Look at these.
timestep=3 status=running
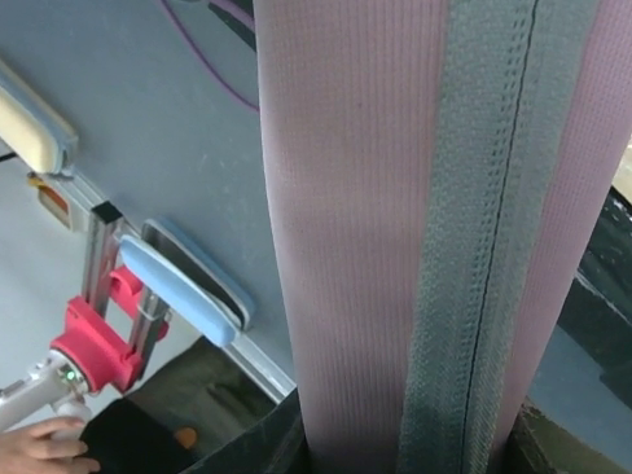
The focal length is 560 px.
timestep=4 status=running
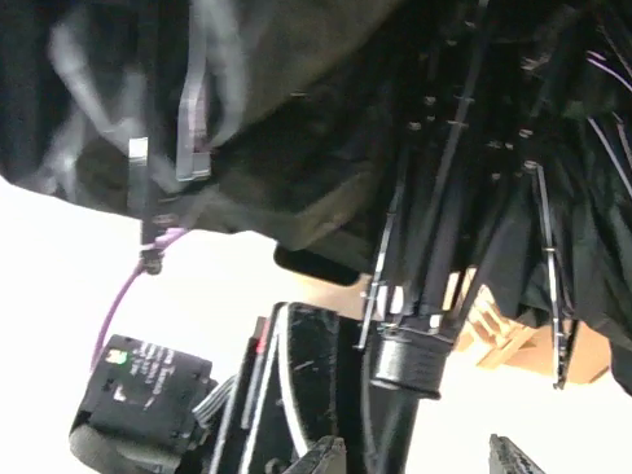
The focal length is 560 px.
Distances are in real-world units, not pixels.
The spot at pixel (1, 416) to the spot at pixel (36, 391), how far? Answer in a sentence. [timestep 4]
The spot at pixel (1, 416) and the spot at pixel (36, 391) sit about 1.6 in from each other.
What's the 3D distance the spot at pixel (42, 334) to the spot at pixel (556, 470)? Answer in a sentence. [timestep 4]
A string stretched from the spot at pixel (42, 334) to the spot at pixel (556, 470) would measure 25.3 in.
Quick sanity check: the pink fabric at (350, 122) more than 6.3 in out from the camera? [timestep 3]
no
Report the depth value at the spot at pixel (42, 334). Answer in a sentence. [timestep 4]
The spot at pixel (42, 334) appears at a camera distance of 29.2 in.
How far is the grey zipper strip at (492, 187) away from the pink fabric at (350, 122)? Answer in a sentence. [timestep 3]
Taking depth into account, the grey zipper strip at (492, 187) and the pink fabric at (350, 122) are 0.7 in apart.
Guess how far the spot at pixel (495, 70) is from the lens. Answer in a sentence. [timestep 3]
Measured from the camera, the spot at pixel (495, 70) is 2.3 in away.
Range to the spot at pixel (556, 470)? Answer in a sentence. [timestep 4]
The depth of the spot at pixel (556, 470) is 25.0 in.
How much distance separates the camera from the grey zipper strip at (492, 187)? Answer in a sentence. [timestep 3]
The distance between the lens and the grey zipper strip at (492, 187) is 2.5 in.
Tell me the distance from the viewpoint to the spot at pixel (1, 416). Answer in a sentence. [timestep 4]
The spot at pixel (1, 416) is at a depth of 27.7 in.
